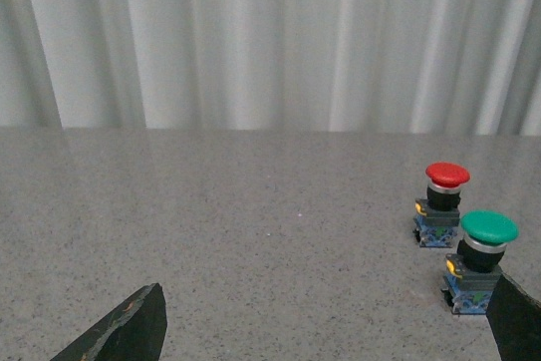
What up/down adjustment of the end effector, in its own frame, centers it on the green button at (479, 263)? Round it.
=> down by 11cm
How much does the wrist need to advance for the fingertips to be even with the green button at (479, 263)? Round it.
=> approx. 15cm
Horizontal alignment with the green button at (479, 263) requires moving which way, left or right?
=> right
